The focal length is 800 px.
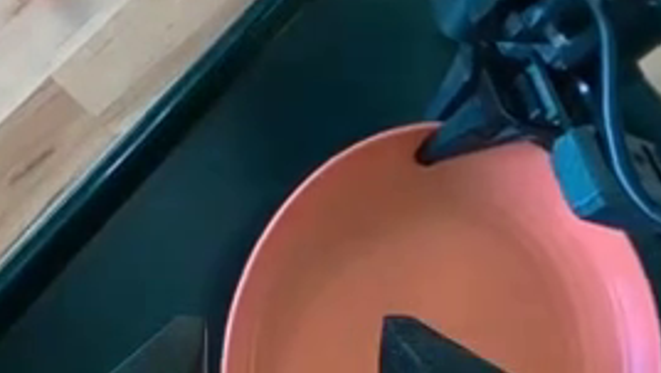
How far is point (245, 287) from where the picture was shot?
0.366 meters

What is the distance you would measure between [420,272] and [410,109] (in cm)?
9.3

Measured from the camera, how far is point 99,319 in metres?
0.365

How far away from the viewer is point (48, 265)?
1.156ft

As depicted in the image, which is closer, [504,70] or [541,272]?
[504,70]

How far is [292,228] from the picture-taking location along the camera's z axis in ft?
1.269

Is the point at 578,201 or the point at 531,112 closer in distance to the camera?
the point at 578,201

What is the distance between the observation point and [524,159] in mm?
442

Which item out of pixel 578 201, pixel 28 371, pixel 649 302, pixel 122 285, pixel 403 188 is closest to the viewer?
pixel 578 201

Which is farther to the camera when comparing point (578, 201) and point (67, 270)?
point (67, 270)

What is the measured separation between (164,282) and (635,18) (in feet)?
0.769

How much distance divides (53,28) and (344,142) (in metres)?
0.163

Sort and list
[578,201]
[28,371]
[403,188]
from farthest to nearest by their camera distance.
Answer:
1. [403,188]
2. [28,371]
3. [578,201]

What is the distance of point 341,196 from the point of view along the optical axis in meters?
0.404

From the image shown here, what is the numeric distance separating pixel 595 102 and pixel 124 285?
22.2cm

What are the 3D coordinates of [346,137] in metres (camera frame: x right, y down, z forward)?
(0.007, -0.027, 0.442)

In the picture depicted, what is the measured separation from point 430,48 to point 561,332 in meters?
0.178

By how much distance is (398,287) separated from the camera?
1.418 feet

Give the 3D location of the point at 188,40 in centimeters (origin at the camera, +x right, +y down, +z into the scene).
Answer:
(-7.4, -7.6, 41.3)

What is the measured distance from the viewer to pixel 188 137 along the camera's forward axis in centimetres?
40.1

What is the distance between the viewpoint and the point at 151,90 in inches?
15.71

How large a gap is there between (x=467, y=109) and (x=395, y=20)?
0.100 m

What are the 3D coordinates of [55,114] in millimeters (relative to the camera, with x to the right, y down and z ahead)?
(-133, -35, 376)
